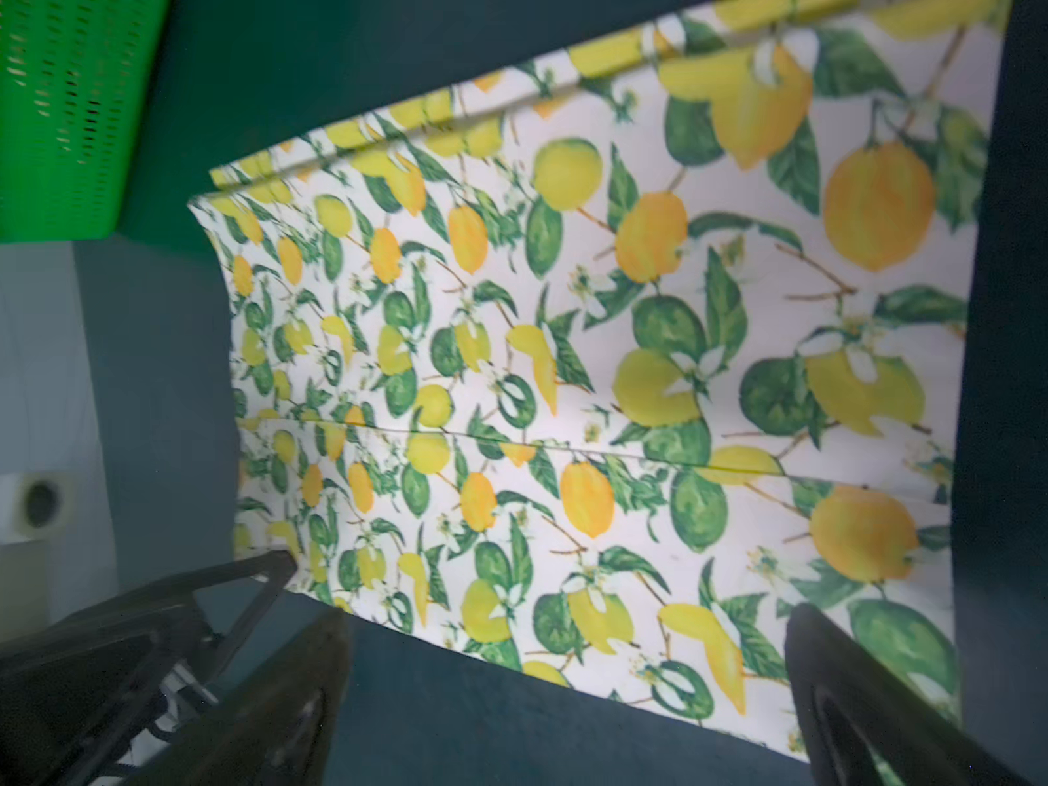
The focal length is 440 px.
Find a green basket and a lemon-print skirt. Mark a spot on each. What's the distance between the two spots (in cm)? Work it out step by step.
Green basket: pixel (48, 181), depth ≈ 32.5 cm
Lemon-print skirt: pixel (598, 285), depth ≈ 15.0 cm
Gap across the image ≈ 40.8 cm
Depth gap = 32.5 − 15.0 = 17.5 cm
Total distance = √(gap across the image² + depth gap²) = √(40.8² + 17.5²) = 44.4 cm
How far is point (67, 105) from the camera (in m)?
0.296
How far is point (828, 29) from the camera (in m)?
0.111
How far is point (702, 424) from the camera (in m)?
0.140
